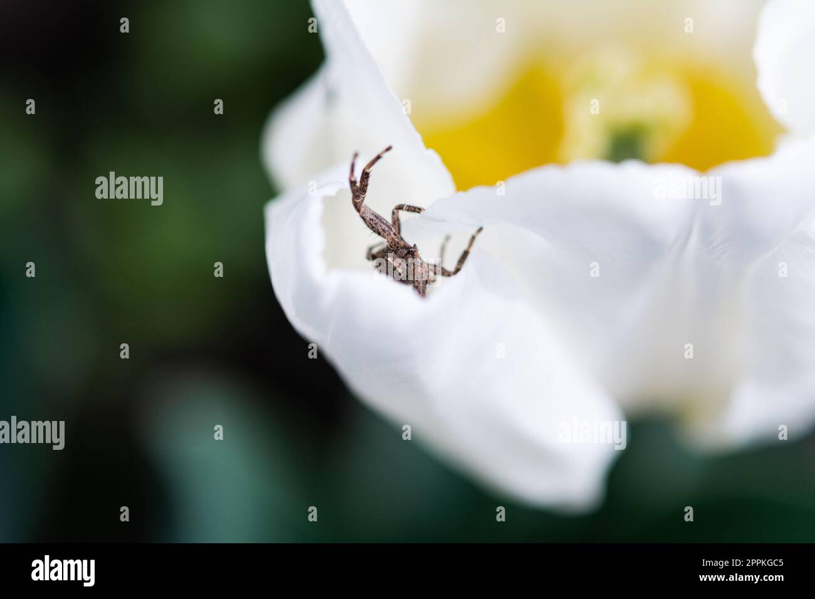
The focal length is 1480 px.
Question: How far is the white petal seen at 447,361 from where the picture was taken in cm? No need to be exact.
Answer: 13 cm

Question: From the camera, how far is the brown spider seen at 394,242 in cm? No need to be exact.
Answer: 14 cm

